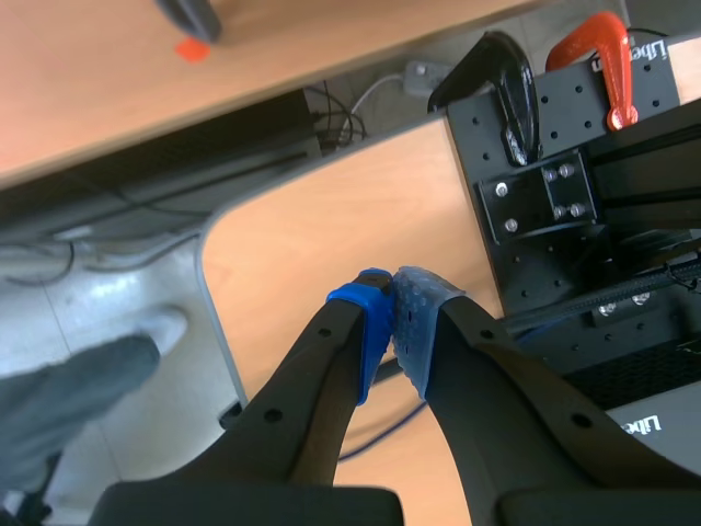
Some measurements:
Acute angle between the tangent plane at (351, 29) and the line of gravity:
90°
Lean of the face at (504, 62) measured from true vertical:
13°
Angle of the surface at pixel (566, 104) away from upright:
86°
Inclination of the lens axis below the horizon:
90°
